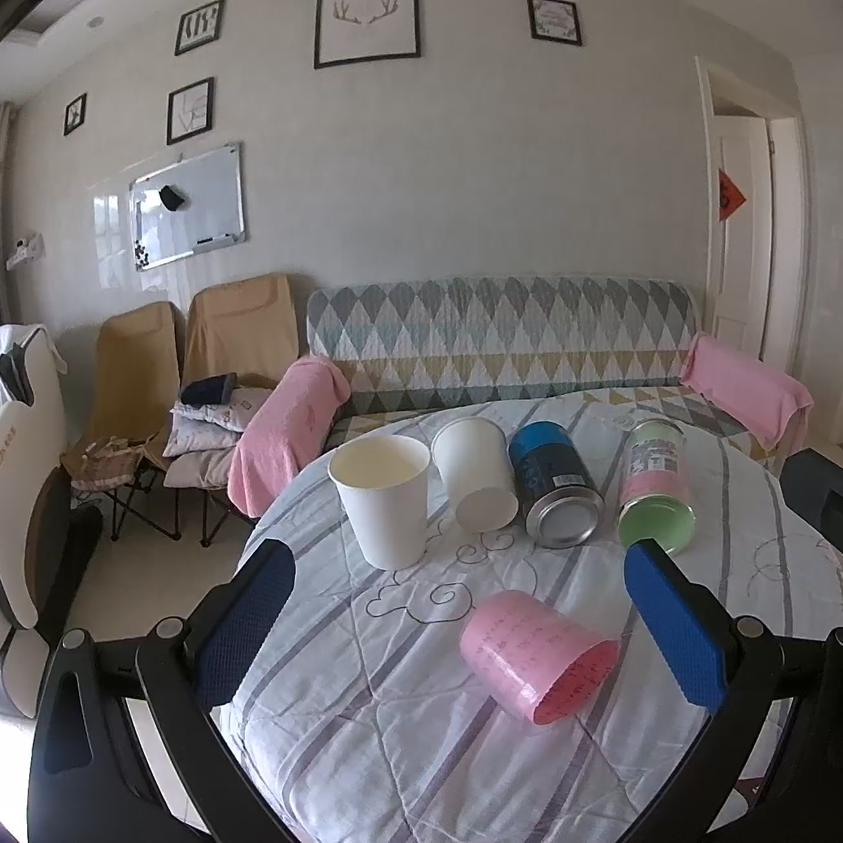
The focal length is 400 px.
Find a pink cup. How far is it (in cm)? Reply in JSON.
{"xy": [539, 663], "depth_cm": 16.5}
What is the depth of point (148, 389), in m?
1.361
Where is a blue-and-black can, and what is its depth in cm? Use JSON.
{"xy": [561, 502], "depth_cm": 28.7}
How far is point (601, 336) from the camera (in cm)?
144.9
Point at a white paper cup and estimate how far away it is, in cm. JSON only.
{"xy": [377, 475], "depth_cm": 28.0}
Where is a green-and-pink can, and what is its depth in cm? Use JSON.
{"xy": [654, 484], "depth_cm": 27.5}
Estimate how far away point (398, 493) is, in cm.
25.6
